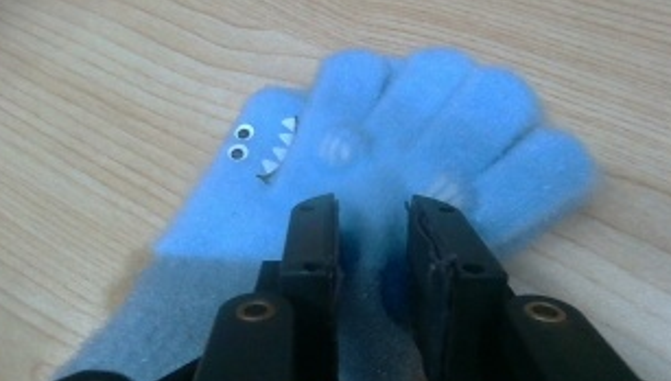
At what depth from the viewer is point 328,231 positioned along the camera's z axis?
8.5 cm

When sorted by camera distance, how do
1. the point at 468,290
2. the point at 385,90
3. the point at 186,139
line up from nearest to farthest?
the point at 468,290 → the point at 385,90 → the point at 186,139

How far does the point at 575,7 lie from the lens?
156 millimetres

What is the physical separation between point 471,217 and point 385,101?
37 mm

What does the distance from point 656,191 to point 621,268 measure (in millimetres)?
24

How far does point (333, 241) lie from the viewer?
81mm

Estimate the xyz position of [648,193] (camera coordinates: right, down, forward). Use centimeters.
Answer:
(8.2, 0.1, 12.6)

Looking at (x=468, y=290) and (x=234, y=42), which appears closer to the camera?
(x=468, y=290)

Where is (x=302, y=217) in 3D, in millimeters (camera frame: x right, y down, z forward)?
(-6, 5, 89)

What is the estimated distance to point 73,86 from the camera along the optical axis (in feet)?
0.573

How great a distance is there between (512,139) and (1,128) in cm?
17.4

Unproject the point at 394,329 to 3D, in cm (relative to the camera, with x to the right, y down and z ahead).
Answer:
(1.1, 2.7, 9.0)

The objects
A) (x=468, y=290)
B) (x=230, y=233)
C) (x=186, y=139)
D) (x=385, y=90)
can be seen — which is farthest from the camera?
(x=186, y=139)

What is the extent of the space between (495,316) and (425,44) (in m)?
0.109

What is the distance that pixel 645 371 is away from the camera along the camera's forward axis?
0.108 metres

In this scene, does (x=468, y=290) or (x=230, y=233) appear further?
(x=230, y=233)

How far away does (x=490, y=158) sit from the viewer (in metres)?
0.103

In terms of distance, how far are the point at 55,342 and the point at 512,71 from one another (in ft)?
0.517

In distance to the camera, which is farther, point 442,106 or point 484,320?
point 442,106

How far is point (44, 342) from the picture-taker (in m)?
0.133

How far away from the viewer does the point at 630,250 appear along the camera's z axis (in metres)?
0.120

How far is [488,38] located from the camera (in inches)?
6.13
